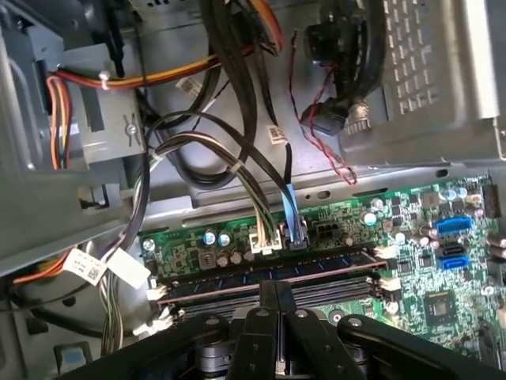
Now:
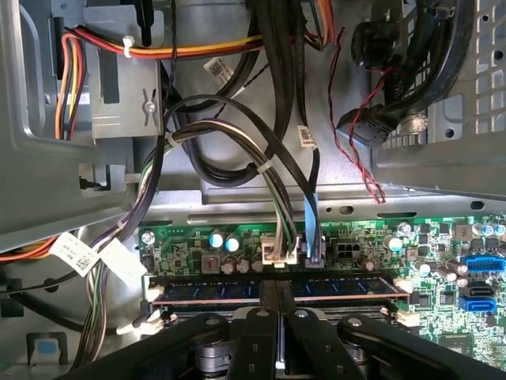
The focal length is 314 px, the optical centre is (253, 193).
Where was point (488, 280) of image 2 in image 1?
[459, 240]
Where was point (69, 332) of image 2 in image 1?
[91, 340]
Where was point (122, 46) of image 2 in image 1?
[99, 80]
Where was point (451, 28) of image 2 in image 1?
[366, 29]
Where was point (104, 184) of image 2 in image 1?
[103, 202]
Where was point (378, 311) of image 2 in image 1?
[364, 281]
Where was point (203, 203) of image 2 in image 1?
[194, 206]
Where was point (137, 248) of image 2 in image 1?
[140, 256]
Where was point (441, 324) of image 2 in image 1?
[423, 285]
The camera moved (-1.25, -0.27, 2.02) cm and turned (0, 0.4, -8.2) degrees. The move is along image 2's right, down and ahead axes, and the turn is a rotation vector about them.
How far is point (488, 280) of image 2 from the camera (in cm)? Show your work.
Match in image 1: (459, 240)
Lens distortion: small
Without the rotation = (459, 240) rotated by (0, -0.4, 8.2) degrees = (447, 268)
Shift in x = 447 − 488 = -41 px
Pixels from centre = 447 − 253 = 194 px
Depth = (focal length × move right − pixels from centre × move ahead) / shift = (314 × (-1.25) − 194 × 2.02) / (-41) = (-392.5 − 391.88) / (-41) = -784.38 / (-41) = 19.1 cm
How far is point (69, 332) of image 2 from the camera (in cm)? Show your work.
Match in image 1: (91, 340)
Lens distortion: small
Without the rotation = (91, 340) rotated by (0, -0.4, 8.2) degrees = (69, 316)
Shift in y = 316 − 332 = -16 px
Pixels from centre = 316 − 193 = 123 px
Depth = (focal length × move down − pixels from centre × move ahead) / shift = (314 × (-0.27) − 123 × 2.02) / (-16) = (-84.78 − 248.46) / (-16) = -333.24 / (-16) = 20.8 cm
